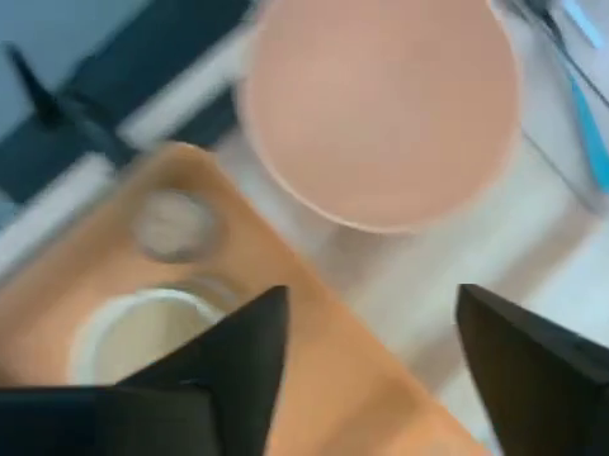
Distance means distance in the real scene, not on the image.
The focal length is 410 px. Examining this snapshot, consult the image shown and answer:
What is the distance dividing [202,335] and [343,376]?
0.695 ft

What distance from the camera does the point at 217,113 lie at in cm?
26.8

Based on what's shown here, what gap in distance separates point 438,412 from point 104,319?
222mm

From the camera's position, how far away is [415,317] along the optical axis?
27.2cm

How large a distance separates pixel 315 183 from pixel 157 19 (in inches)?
6.35

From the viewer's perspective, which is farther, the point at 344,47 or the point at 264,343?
the point at 344,47

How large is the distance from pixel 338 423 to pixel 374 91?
21.3cm

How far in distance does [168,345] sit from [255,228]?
8.9 cm

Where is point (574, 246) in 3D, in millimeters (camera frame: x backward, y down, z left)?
(-280, 13, -195)

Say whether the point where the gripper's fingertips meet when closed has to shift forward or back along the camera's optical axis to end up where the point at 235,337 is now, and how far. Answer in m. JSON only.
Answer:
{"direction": "back", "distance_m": 0.033}

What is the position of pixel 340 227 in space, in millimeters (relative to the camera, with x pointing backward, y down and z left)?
(-272, 0, -25)

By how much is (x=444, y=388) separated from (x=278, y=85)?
22.1cm

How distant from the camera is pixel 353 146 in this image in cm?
23.7

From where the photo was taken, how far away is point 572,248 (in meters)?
0.279

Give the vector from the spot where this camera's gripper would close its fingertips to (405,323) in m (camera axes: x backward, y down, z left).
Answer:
(-0.164, 0.044, -0.048)

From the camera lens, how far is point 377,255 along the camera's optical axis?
0.896 ft

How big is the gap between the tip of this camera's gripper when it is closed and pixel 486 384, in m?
0.033

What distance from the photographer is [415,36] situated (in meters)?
0.232

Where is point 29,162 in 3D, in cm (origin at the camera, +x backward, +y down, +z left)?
(-25.8, -3.9, 16.2)

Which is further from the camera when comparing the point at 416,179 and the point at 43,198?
the point at 43,198

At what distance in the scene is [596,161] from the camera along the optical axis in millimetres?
281

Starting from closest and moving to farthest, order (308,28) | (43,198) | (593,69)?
(308,28), (43,198), (593,69)

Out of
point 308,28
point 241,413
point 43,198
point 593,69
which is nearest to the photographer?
point 241,413

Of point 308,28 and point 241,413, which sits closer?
point 241,413

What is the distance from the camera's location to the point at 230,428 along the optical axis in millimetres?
66

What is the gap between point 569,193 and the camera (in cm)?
28.1

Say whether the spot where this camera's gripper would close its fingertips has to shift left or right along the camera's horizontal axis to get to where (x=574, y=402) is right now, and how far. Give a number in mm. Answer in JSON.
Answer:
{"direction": "right", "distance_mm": 21}
